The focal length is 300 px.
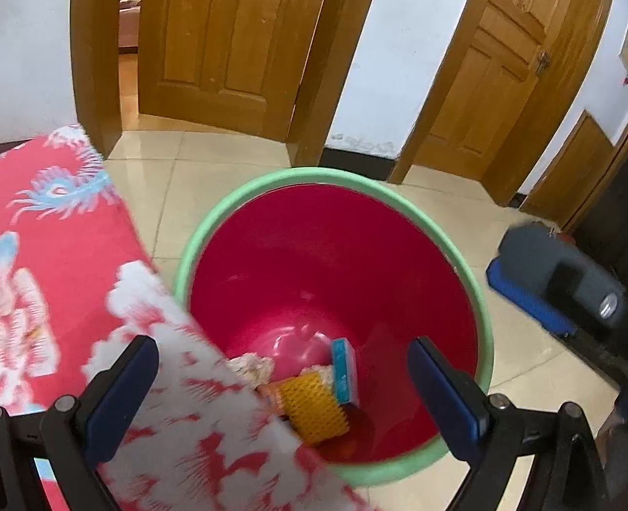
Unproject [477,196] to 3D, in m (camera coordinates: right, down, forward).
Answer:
(1.001, -0.352, 1.613)

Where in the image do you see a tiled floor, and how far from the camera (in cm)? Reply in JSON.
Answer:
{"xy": [529, 369], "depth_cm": 90.7}

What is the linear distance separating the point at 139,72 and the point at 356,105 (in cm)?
101.6

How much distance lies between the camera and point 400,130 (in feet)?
3.805

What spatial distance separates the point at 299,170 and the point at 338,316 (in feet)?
0.759

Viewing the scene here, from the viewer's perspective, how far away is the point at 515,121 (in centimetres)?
140.6

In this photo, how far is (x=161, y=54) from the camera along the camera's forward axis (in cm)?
100.0

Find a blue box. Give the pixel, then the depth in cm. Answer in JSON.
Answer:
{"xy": [345, 371], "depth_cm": 36.6}

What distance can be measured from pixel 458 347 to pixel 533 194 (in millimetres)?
2009

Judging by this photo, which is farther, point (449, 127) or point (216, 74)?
point (449, 127)

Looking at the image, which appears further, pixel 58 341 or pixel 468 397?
pixel 58 341

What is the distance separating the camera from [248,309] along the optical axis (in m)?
0.365

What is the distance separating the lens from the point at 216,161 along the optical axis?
112.4 centimetres

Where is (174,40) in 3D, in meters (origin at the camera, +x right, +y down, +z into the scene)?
(-0.580, -0.940, 0.960)

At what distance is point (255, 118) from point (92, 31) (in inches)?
32.19

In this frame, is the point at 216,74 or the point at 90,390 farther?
the point at 216,74

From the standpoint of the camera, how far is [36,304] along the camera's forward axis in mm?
109

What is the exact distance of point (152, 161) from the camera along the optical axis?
103.1cm

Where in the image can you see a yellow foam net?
(314,406)

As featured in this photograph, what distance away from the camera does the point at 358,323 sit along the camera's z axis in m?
0.398
